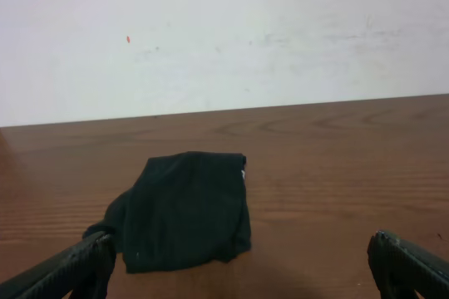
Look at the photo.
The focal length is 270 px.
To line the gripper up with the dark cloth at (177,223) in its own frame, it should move 7.5 centimetres left and 13.9 centimetres down.
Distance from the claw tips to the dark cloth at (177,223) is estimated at 23.1 centimetres.
